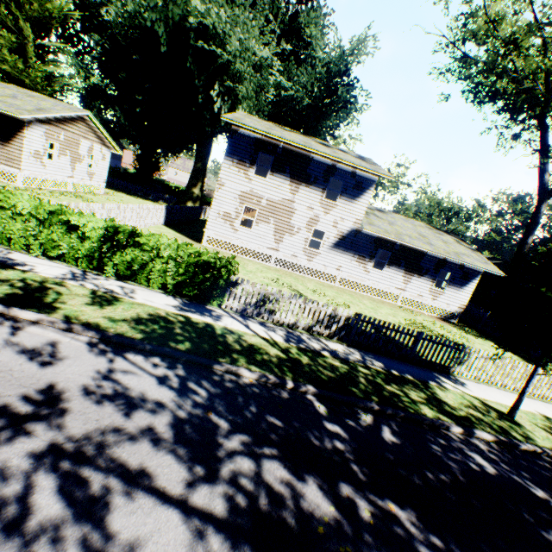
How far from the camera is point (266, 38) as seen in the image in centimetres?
2802

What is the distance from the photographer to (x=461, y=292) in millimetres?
20828

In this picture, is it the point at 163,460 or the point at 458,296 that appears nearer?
the point at 163,460

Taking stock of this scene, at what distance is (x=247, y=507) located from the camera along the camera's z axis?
3707 mm

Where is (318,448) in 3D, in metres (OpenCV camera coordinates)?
(0.79, 3.18, 5.10)

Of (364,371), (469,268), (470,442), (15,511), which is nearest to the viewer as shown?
(15,511)

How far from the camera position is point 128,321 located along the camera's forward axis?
22.9ft

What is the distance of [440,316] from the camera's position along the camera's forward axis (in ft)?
70.0

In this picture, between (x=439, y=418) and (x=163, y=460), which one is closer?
(x=163, y=460)

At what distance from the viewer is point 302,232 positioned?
63.6ft

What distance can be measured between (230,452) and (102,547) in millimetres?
1895

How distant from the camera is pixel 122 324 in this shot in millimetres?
6734

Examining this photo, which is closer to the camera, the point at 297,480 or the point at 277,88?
the point at 297,480

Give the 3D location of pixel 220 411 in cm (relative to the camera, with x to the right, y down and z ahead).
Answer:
(-105, 256, 520)

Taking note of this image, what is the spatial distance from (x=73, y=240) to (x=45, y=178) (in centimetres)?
1772

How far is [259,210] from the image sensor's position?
18953 millimetres

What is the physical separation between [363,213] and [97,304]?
16894 mm

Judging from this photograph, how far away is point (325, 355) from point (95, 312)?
6.48 metres

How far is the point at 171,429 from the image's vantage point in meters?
4.49

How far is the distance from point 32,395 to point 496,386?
14107 mm

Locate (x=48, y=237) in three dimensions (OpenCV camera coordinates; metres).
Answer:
(-7.14, -1.21, 8.67)

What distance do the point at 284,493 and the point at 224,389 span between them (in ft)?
7.55

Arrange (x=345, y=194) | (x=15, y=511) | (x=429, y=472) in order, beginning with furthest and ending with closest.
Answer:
(x=345, y=194) > (x=429, y=472) > (x=15, y=511)
